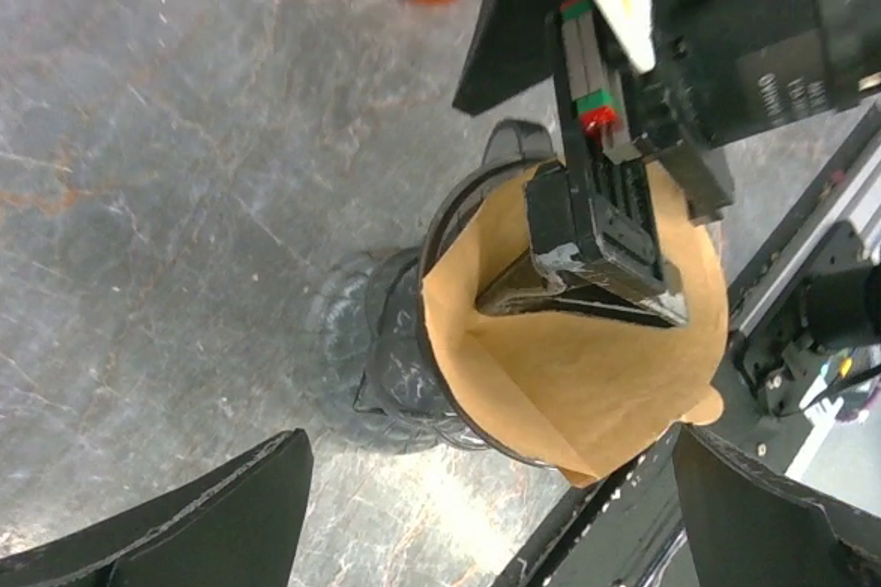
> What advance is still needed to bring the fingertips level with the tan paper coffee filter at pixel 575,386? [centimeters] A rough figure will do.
5 cm
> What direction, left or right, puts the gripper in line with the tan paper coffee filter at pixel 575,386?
right
